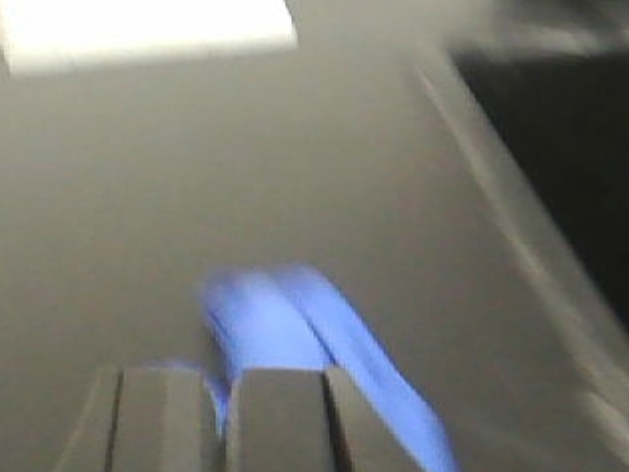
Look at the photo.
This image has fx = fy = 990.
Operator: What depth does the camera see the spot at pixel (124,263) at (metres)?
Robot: around 0.470 m
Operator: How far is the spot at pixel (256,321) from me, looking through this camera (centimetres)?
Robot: around 36.9 cm
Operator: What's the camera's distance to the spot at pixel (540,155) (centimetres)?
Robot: around 73.2 cm
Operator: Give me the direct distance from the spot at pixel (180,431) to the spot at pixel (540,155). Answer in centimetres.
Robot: around 65.8 cm
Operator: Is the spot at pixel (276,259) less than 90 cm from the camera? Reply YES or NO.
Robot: YES
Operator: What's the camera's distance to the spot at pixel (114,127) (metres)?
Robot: around 0.609 m
